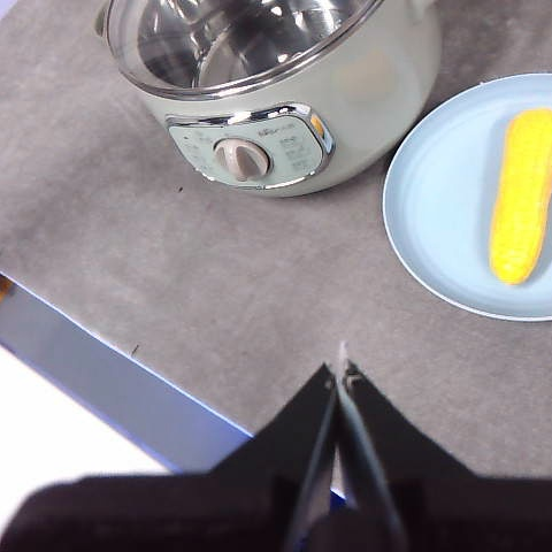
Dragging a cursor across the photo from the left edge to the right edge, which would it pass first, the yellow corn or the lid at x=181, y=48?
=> The lid
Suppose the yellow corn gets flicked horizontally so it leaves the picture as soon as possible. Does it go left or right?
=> Right
